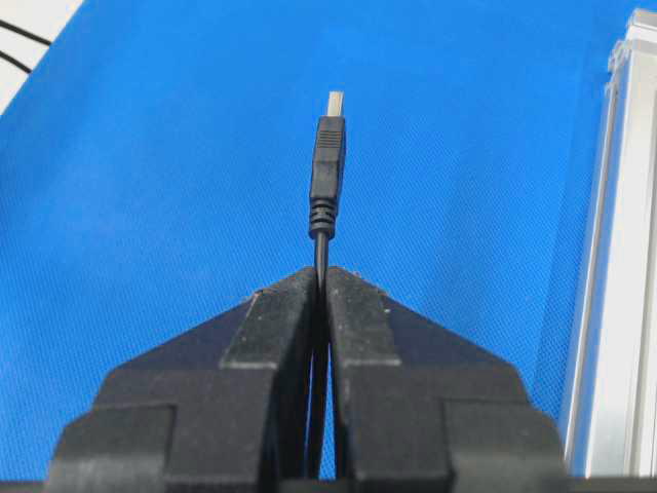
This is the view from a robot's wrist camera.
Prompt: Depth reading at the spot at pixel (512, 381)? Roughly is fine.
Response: ~9 cm

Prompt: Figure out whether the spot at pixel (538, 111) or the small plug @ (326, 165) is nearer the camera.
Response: The small plug @ (326, 165)

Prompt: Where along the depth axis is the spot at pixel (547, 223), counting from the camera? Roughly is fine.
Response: ~25 cm

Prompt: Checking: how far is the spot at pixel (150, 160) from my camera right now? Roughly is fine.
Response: ~26 cm

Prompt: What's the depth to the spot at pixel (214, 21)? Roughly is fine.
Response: ~30 cm

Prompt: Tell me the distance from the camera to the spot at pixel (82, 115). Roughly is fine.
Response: ~27 cm

